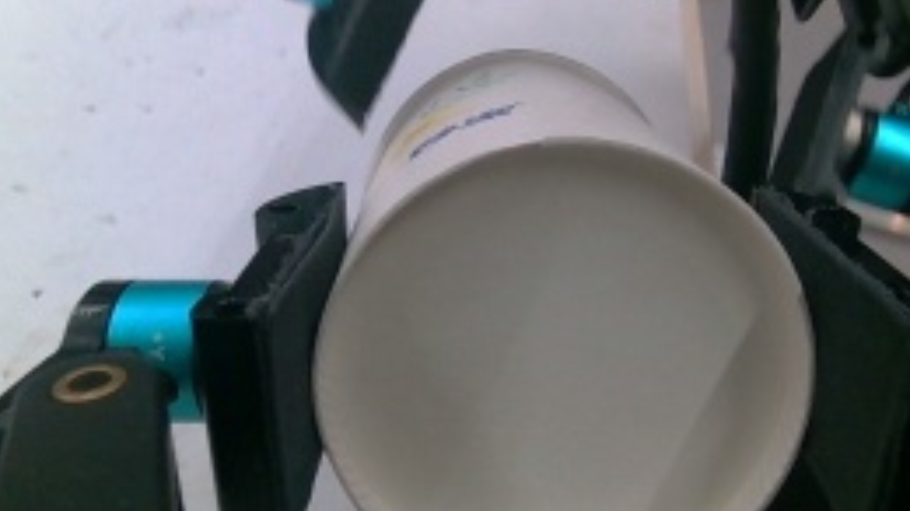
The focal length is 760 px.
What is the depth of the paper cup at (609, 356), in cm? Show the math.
Physical span ≈ 5.1 cm
Endpoints: (344, 268), (802, 421)
Apparent span = √((802 − 344)² + (421 − 268)²) = 483 px
Depth = focal length × physical span / apparent span = 760 × 5.1 / 483 = 8.0 cm
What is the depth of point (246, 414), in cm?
7.6
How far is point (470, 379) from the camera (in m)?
0.079
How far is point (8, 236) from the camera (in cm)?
23.1
